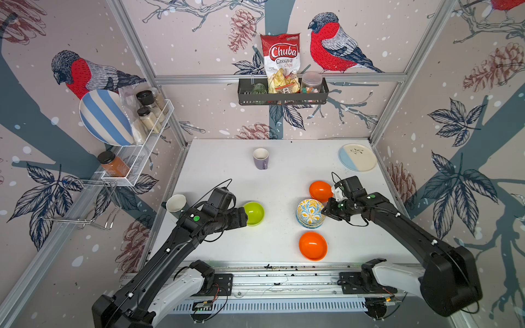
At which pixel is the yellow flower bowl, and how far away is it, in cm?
(309, 225), 81.7 cm
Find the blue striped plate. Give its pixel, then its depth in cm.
(104, 112), 68.1 cm
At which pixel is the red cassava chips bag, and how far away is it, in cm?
(281, 52), 80.4 cm
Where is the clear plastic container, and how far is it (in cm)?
(311, 81), 83.0 cm
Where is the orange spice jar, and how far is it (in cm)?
(111, 166), 62.2 cm
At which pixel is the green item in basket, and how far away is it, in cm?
(256, 90), 93.4 cm
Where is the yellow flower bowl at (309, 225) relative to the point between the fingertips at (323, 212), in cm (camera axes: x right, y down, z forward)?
-6.2, 4.8, -2.2
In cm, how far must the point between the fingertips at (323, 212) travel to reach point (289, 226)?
16.7
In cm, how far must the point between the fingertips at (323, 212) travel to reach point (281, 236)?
20.6
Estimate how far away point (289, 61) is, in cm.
84.5
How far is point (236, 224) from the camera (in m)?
0.667
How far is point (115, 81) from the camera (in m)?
0.750
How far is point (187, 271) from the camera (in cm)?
62.5
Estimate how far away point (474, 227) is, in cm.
67.0
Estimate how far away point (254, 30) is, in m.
0.828
